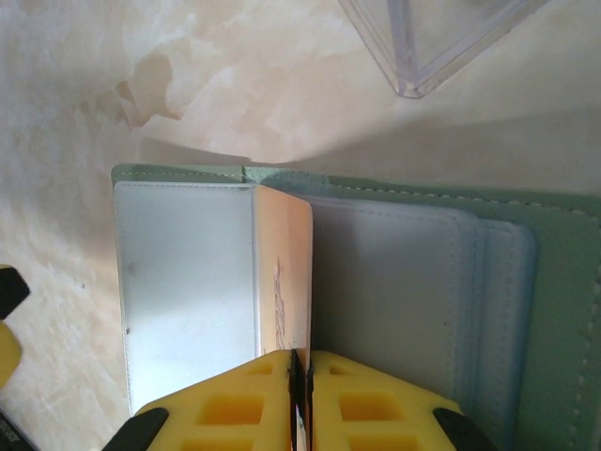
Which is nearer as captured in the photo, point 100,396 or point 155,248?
point 155,248

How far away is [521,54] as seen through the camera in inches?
2.99

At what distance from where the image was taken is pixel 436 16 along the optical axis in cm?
8.4

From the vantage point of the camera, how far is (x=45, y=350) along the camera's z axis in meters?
0.274

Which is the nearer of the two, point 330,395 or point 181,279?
point 330,395

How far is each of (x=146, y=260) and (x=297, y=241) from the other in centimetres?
6.9

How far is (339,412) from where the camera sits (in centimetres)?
6.3

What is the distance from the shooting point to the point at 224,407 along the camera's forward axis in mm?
70

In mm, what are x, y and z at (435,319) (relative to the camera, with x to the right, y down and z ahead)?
(27, 18, 75)

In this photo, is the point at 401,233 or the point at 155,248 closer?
the point at 401,233

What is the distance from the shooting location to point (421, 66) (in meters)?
0.088

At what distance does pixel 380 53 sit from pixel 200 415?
9.0cm

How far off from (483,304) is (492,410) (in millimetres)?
20

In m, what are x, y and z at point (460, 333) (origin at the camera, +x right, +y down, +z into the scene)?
(0.031, 0.020, 0.071)

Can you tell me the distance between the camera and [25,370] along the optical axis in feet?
1.018

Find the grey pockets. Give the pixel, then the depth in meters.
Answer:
[404,291], 0.081 meters

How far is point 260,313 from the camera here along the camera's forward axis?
0.122 m

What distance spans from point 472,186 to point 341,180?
0.114 ft
